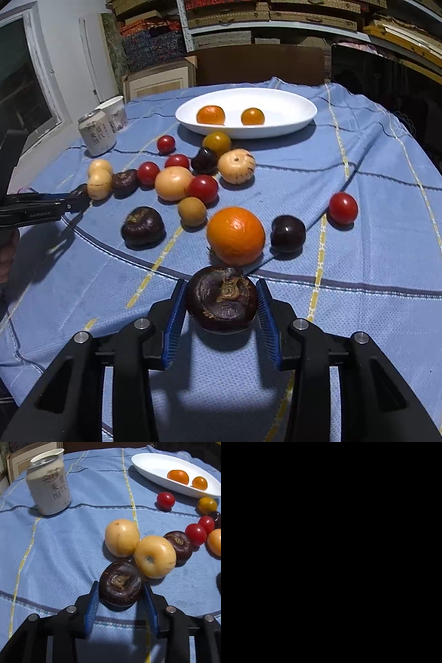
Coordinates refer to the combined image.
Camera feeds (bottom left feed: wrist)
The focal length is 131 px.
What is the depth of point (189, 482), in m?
0.274
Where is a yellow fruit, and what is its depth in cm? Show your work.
Pixel: (154, 557)
Edge pixels: (141, 539), (168, 573)
Apparent size = √((168 - 141)² + (573 - 539)²) = 43 px
Real size ≈ 4.1 cm
Distance = focal length · real size / apparent size = 131 · 4.1 / 43 = 12.5 cm
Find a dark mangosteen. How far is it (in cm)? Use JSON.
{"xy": [121, 584], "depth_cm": 10.9}
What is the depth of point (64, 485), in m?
0.167
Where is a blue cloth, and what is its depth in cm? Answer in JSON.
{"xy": [59, 544], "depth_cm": 15.6}
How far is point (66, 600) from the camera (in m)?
0.119
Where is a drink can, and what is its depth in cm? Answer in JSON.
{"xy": [49, 486], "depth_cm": 14.6}
